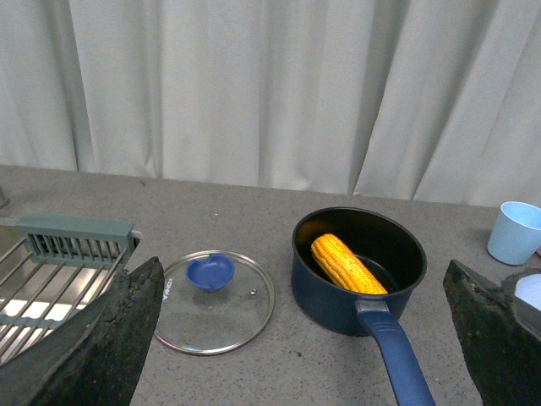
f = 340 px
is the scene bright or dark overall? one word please bright
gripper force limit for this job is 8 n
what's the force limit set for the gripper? 8 n
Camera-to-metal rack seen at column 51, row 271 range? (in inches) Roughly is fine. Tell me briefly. 23 inches.
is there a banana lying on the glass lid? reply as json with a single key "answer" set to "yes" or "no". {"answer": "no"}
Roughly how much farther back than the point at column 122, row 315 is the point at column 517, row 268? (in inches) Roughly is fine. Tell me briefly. 19 inches farther.
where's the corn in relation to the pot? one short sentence the corn is inside the pot.
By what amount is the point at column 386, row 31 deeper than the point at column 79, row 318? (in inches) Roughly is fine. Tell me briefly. By about 19 inches.
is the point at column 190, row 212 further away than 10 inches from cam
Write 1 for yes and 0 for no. 1
